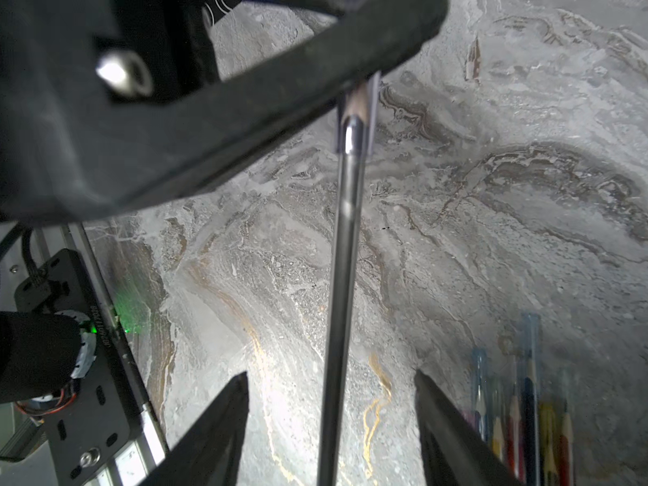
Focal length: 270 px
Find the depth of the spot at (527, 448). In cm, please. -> 16.7 cm.
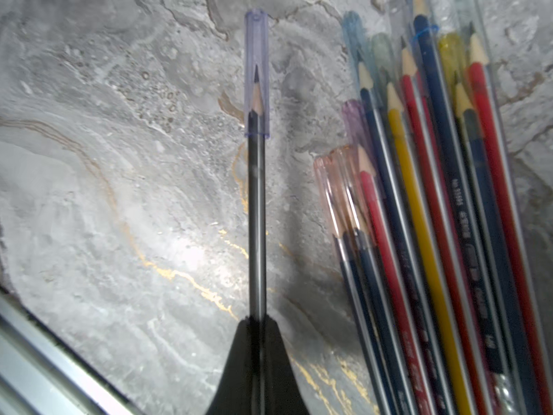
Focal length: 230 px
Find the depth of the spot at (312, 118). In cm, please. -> 12.3 cm.
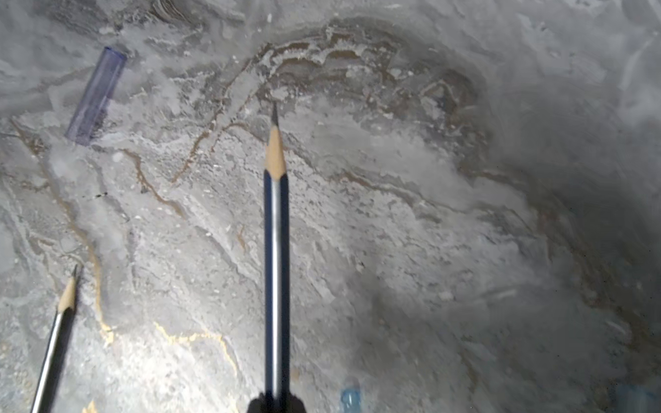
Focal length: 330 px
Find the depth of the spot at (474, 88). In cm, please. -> 17.3 cm.
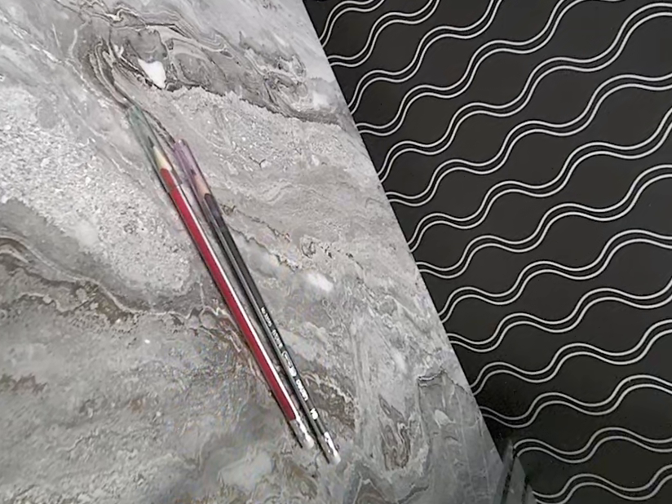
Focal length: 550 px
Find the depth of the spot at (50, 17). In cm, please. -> 25.7 cm.
